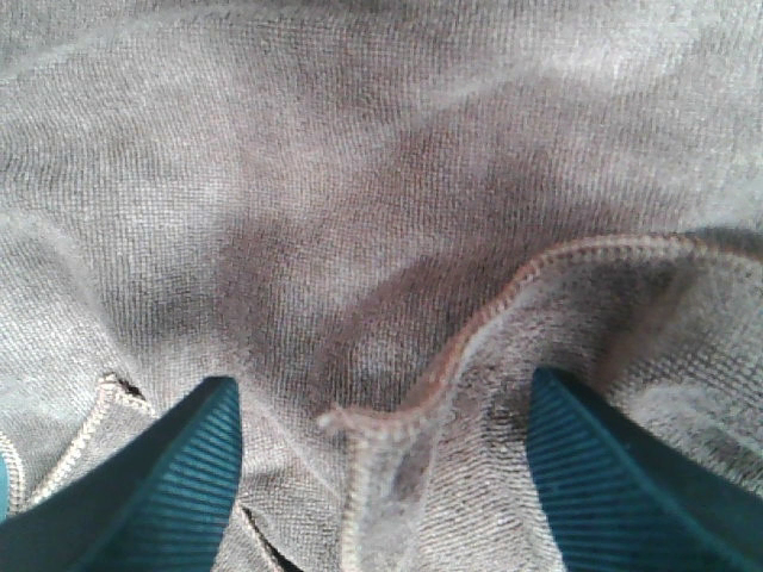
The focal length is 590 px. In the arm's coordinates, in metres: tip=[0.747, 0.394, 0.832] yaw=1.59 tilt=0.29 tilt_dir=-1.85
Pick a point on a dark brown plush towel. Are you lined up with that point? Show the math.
Dark brown plush towel: at (357, 213)
Spot straight below the gripper: (404, 364)
Gap right in the image ≈ -0.014 m
Gap up in the image ≈ 0.035 m
Image right, in the arm's axes = (cos(yaw), sin(yaw)) = (cos(1.59), sin(1.59)) = (-0.019, 1.000)
Image up, in the arm's axes = (-sin(yaw), cos(yaw)) = (-1.000, -0.019)
Move = gap right × image right + gap up × image up = -0.014 × (-0.019, 1.000) + 0.035 × (-1.000, -0.019) = (-0.035, -0.015) m
Goal = tip + move = (0.747, 0.394) + (-0.035, -0.015) = (0.712, 0.379) m
Length of the move = √((-0.035)² + (-0.015)²) = 0.038 m
Lined up (within 0.02 m)? 0.038 ≥ 0.02, so no
